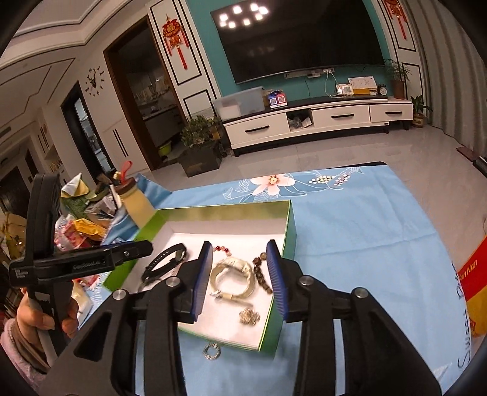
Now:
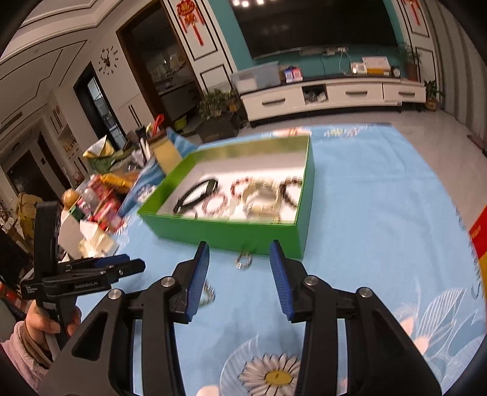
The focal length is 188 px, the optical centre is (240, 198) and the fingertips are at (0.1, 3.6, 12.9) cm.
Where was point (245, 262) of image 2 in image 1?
[214, 354]
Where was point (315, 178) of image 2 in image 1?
[297, 250]
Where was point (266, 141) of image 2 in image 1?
[240, 205]
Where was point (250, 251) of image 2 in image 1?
[218, 344]
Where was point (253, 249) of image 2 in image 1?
[221, 342]
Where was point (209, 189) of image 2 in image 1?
[178, 258]
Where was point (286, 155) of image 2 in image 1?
[263, 221]
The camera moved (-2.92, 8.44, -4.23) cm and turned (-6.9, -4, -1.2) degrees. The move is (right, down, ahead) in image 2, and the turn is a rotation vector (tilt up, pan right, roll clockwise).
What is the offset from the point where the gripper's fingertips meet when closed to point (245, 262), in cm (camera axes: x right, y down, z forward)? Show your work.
Same point in image 1: (214, 354)
Lens distortion: too large to triangulate
Estimated depth ~ 24.1 cm
Right of the camera ~ 0.7 cm
Down from the camera ~ 8.5 cm
Offset = (right, down, depth) - fingertips = (0.7, 8.5, 24.1) - (0.1, 3.6, 12.9) = (0.6, 4.9, 11.2) cm
Would the fingertips close on that exact spot? no
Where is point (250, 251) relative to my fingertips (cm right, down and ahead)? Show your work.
Same point in image 1: (218, 344)
Lens distortion: too large to triangulate
Estimated depth ~ 23.8 cm
Right of the camera ~ 1.2 cm
Down from the camera ~ 7.0 cm
Offset = (right, down, depth) - fingertips = (1.2, 7.0, 23.8) - (0.1, 3.6, 12.9) = (1.1, 3.4, 10.9) cm
Would the fingertips close on that exact spot? no
